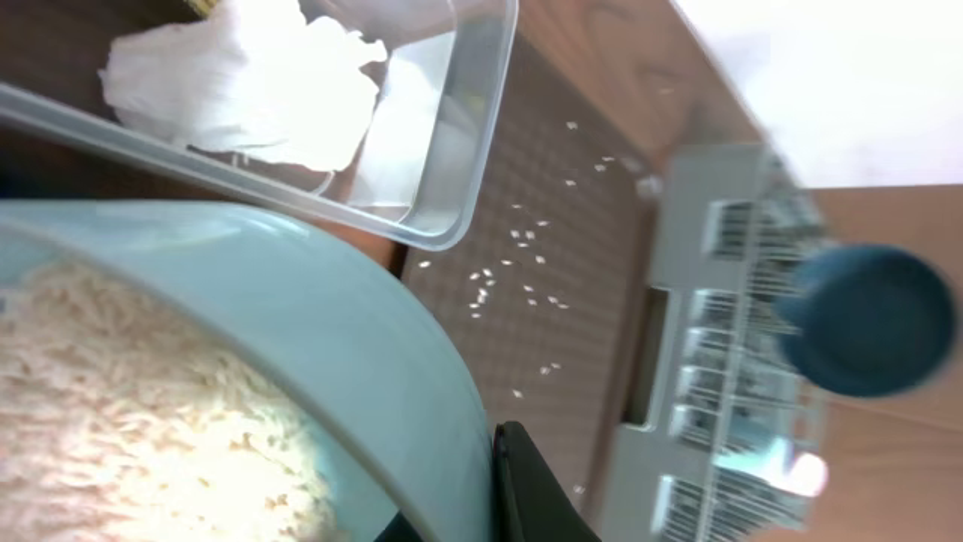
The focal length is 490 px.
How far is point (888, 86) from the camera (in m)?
0.60
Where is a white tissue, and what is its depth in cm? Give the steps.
Position in the image: (243, 82)
Endpoints: (112, 50), (375, 98)
Size in the image = sqrt((375 - 112)^2 + (98 - 50)^2) = 267 px
Physical size: about 11.4 cm
Depth = focal length * physical size / size in the image = 490 * 11.4 / 267 = 20.9 cm
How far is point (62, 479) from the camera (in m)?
0.11
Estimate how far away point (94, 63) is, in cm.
18.8
